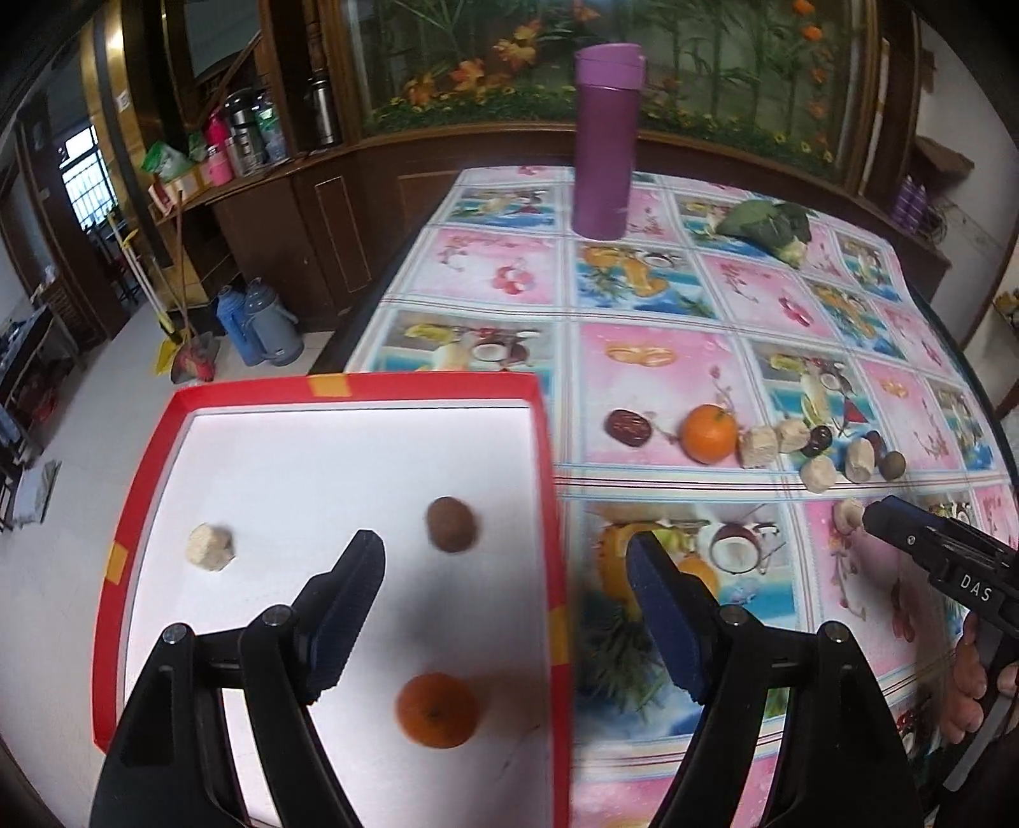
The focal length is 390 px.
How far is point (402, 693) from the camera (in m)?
0.126
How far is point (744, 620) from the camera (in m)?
0.065
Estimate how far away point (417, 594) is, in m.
0.171
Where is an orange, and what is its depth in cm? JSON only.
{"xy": [437, 709], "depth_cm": 11.6}
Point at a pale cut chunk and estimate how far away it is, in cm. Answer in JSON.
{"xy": [211, 547], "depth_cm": 15.8}
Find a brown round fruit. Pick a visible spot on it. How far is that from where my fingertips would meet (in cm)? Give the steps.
Where the fingertips would meet: at (505, 533), depth ≈ 13.1 cm
Brown round fruit: at (451, 523), depth ≈ 17.2 cm
Forward = object depth - fingertip depth = 17.2 - 13.1 = 4.1 cm
Right of the fingertips ≈ -2.4 cm
Down from the fingertips ≈ 0.7 cm
Total distance = √(forward² + right² + down²) = √(4.1² + (-2.4)² + 0.7²) = 4.8 cm
